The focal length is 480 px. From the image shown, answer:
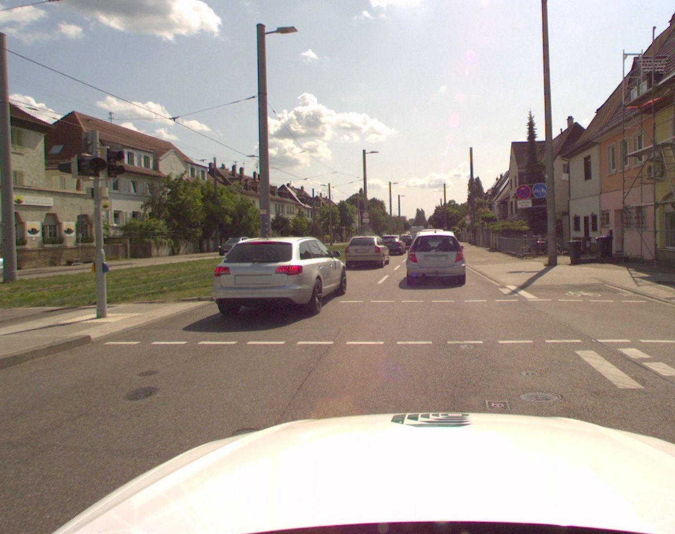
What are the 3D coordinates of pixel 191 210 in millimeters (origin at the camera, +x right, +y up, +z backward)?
(-14049, 5737, -51384)

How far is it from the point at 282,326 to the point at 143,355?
7.18 feet

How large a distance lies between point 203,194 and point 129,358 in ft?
182

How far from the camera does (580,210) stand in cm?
2670

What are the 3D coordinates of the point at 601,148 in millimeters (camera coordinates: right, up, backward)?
(14186, 6220, -23115)

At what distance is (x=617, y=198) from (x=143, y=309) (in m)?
20.8

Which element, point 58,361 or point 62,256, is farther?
point 62,256

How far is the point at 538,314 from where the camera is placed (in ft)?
27.2

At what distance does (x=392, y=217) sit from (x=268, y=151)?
50.6 metres

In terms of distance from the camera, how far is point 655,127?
16820mm

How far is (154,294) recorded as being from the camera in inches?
544

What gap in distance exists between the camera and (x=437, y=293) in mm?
11890

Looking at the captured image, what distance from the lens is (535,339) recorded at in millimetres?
6508

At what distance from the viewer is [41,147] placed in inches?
1604

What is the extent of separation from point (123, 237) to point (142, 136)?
2376cm

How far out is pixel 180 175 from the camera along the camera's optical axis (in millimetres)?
53575

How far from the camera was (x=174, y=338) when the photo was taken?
25.8 feet

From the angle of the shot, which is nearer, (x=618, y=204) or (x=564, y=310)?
(x=564, y=310)

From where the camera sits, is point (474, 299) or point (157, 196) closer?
point (474, 299)

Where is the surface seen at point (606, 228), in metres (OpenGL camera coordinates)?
(14.18, 1.93, -22.86)

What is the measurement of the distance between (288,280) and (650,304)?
24.2ft

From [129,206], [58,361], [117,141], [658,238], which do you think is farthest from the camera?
[117,141]

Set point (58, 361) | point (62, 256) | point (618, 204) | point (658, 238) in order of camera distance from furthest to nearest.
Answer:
point (62, 256), point (618, 204), point (658, 238), point (58, 361)
